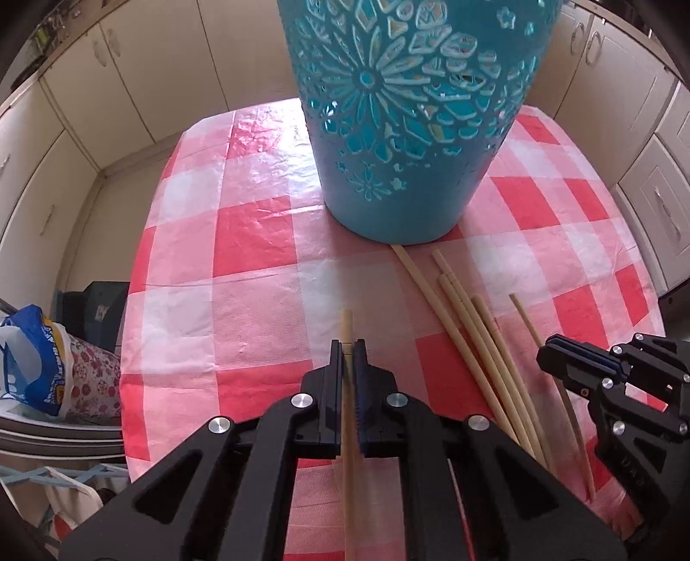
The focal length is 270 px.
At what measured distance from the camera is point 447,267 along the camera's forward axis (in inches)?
6.10

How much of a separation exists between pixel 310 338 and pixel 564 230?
0.227 meters

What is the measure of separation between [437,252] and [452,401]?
9.0cm

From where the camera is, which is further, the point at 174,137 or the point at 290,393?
the point at 174,137

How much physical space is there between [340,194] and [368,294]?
5.9 cm

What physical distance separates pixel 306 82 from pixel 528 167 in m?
0.232

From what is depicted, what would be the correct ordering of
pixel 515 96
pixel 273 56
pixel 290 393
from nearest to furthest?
pixel 515 96 → pixel 290 393 → pixel 273 56

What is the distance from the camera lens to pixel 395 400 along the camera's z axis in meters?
0.077

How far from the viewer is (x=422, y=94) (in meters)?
0.069

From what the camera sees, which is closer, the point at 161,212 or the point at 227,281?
the point at 227,281

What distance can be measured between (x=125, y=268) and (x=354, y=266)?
2.881 feet

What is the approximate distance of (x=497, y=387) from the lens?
0.124 metres

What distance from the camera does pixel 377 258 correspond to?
0.524ft

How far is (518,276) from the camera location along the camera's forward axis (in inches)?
6.07

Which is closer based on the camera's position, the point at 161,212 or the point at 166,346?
the point at 166,346

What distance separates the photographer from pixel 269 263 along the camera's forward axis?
0.519 feet

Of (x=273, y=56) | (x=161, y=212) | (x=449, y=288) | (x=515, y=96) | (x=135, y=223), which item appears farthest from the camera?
(x=135, y=223)

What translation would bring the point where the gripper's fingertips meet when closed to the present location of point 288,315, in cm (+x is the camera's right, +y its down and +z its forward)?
(-3.0, -1.5, 1.4)

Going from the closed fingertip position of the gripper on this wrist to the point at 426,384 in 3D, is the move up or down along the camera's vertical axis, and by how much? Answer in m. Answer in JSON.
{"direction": "down", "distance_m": 0.020}

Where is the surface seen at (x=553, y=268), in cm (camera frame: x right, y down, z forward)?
(16.1, -0.9, 15.6)

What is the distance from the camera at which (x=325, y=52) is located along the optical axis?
6.8cm

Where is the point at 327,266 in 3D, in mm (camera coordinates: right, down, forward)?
(-9, -8, 158)

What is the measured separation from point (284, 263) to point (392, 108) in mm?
108

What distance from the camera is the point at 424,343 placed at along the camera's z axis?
13.8 cm

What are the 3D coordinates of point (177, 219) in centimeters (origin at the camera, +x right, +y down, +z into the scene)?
(-12.8, -4.7, 17.3)

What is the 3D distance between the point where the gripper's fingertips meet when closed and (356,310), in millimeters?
25

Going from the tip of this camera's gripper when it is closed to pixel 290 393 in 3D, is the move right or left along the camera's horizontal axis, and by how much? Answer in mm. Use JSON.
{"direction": "left", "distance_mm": 27}
